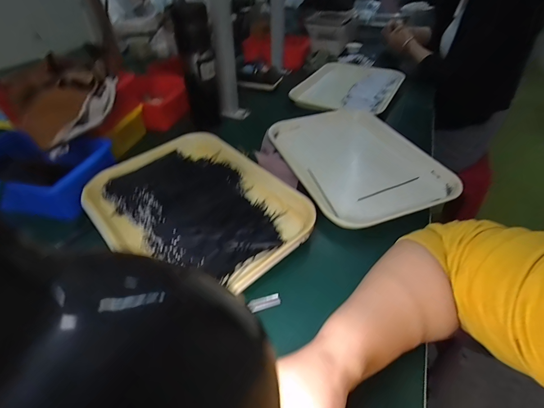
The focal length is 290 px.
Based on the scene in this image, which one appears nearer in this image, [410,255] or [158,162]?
[410,255]

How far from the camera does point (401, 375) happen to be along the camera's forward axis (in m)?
0.26

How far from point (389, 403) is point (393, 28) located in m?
1.14

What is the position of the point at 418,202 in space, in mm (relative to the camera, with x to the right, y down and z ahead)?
(234, -2, 467)

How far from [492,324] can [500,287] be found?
2.9 cm

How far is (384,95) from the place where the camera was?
69.3cm

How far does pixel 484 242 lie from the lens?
245 mm

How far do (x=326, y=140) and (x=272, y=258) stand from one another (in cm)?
36.3

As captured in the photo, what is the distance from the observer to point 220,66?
60.3cm

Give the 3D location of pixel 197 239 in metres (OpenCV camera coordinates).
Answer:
(-0.093, 0.044, 0.364)

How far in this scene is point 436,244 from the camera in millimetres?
280

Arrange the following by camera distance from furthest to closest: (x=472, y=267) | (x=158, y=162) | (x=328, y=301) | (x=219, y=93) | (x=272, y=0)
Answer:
(x=272, y=0), (x=219, y=93), (x=158, y=162), (x=328, y=301), (x=472, y=267)

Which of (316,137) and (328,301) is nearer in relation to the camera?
(328,301)

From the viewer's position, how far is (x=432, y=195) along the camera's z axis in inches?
17.66

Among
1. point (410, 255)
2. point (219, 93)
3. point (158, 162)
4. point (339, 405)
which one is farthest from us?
point (219, 93)

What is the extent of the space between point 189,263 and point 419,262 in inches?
9.61

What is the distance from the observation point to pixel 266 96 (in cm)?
76.9

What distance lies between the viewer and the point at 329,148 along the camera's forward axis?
63.2 centimetres

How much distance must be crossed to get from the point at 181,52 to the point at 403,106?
1.754 ft

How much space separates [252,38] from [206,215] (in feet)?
2.55

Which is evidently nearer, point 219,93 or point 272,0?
point 219,93

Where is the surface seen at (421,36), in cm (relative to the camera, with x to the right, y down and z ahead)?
(60.7, -68.0, 118.5)

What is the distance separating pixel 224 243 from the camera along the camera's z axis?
359 millimetres
